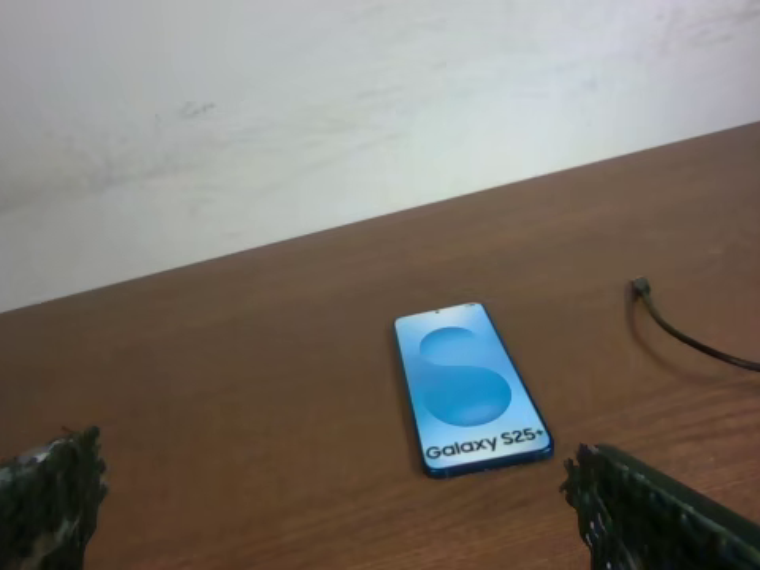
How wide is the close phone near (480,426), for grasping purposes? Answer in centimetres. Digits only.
7.3
